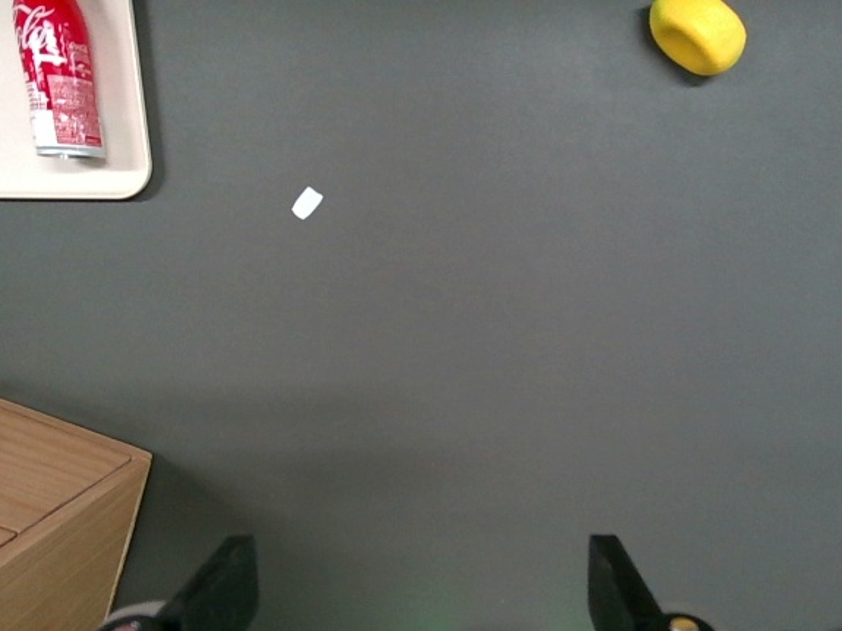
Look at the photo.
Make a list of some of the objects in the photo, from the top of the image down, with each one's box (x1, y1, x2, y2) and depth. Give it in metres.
- yellow lemon: [650, 0, 747, 76], 0.452 m
- red soda bottle: [13, 0, 105, 158], 0.469 m
- small white eraser: [291, 187, 324, 220], 0.536 m

